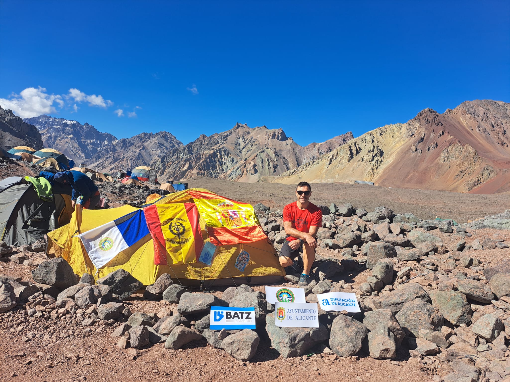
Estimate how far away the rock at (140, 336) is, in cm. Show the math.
Edges: (138, 325), (138, 348)
Actual span ≈ 25.4 cm
Span in pixels = 348 - 325 = 23 px
Focal length ≈ 270 px
Distance = focal length × actual span / span in pixels = 270 × 25.4 / 23 = 298.2 cm
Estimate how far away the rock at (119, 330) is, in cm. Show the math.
Edges: (112, 337), (128, 324)
Actual span ≈ 24.2 cm
Span in pixels = √((128 - 112)² + (337 - 324)²) = 21 px
Distance = focal length × actual span / span in pixels = 270 × 24.2 / 21 = 311.1 cm
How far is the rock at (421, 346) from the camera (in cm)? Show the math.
Edges: (408, 337), (438, 352)
Actual span ≈ 38.7 cm
Span in pixels = √((438 - 408)² + (352 - 337)²) = 34 px
Distance = focal length × actual span / span in pixels = 270 × 38.7 / 34 = 307.3 cm
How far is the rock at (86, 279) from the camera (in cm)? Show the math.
Edges: (78, 281), (94, 281)
Actual span ≈ 25.5 cm
Span in pixels = 94 - 78 = 16 px
Distance = focal length × actual span / span in pixels = 270 × 25.5 / 16 = 430.3 cm
